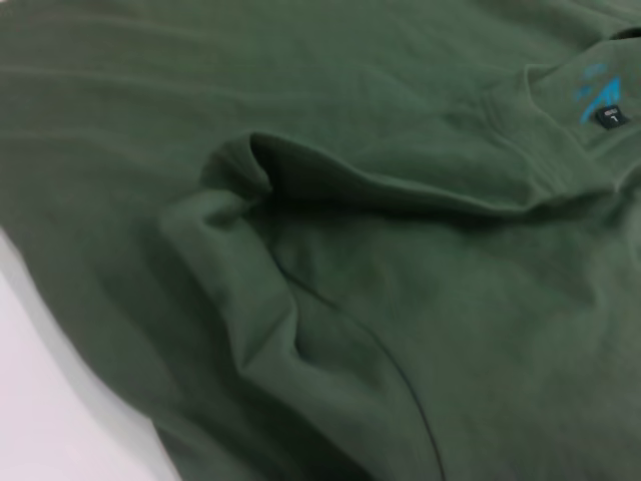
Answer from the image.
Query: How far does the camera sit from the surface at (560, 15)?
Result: Depth: 39.7 centimetres.
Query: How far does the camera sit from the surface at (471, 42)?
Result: Depth: 37.6 centimetres.
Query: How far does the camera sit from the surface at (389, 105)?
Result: Depth: 33.5 centimetres.
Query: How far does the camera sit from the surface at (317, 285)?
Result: Depth: 25.6 centimetres.
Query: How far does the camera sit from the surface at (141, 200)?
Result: Depth: 28.2 centimetres.
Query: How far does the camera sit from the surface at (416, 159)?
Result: Depth: 29.3 centimetres.
